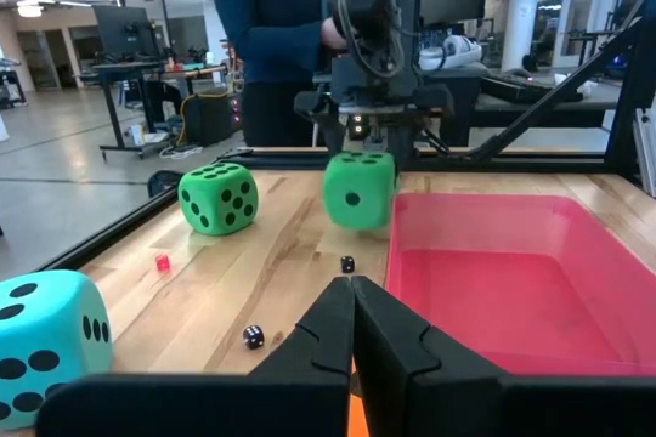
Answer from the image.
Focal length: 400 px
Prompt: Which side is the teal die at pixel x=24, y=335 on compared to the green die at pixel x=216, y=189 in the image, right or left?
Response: Left

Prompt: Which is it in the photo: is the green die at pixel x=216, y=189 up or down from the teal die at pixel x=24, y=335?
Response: Up

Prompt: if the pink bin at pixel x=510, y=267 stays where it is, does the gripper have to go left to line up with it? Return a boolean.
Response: False

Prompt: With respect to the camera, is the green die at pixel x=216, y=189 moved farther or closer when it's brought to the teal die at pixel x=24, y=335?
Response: Closer

